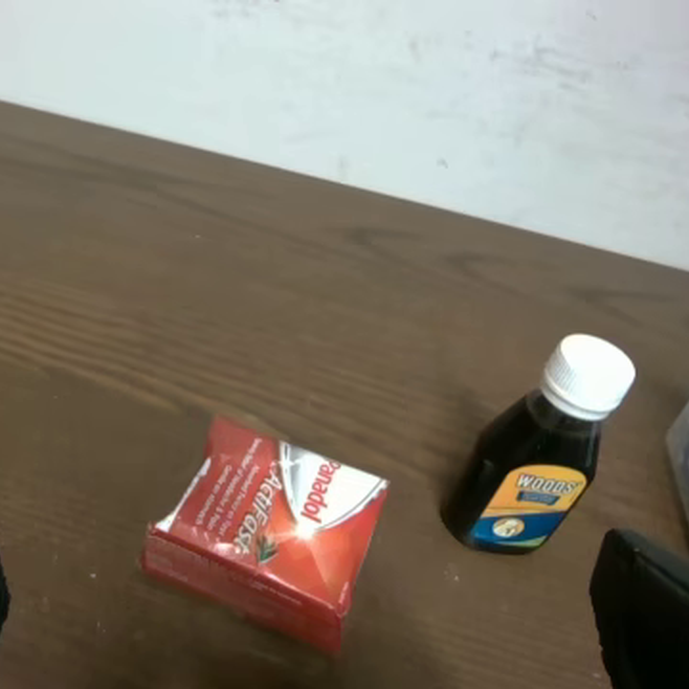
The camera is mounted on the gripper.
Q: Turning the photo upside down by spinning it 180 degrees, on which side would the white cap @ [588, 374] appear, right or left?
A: left
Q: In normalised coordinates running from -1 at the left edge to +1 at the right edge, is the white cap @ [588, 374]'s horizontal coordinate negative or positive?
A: positive
